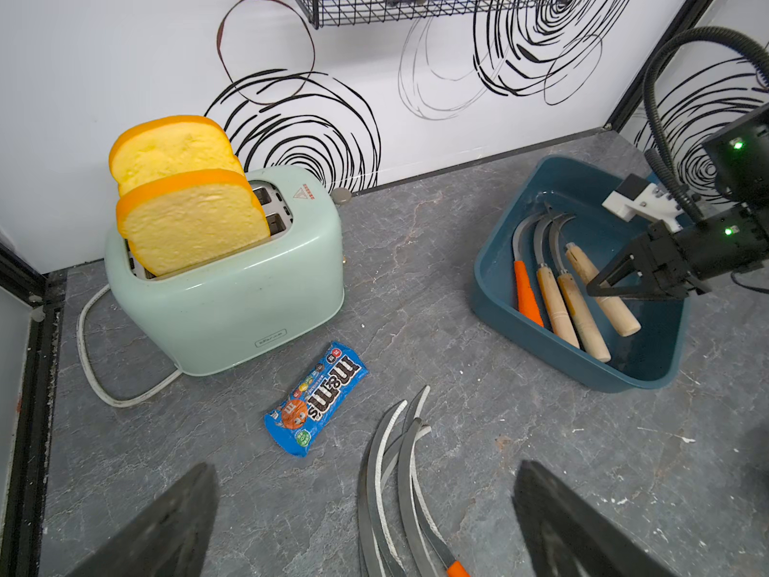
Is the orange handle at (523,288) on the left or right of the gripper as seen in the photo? From the hand's current position, the orange handle at (523,288) is to the right.
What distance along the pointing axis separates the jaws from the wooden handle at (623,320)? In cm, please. Looking down the gripper's axis, the fingertips are behind the wooden handle at (623,320) by 27.8 centimetres.
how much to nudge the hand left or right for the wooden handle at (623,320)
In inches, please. The left-right offset of the wooden handle at (623,320) with respect to the end effector is 12.6 inches to the right.
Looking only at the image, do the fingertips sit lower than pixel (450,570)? No.
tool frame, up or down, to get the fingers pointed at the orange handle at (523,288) In the gripper frame, the vertical direction toward the orange handle at (523,288) is down.
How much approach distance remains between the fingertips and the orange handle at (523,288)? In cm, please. Along where the gripper points, the separation between its tips and the orange handle at (523,288) is 36.0 centimetres.
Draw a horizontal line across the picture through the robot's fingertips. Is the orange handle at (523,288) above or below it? The orange handle at (523,288) appears above the robot's fingertips in the picture.
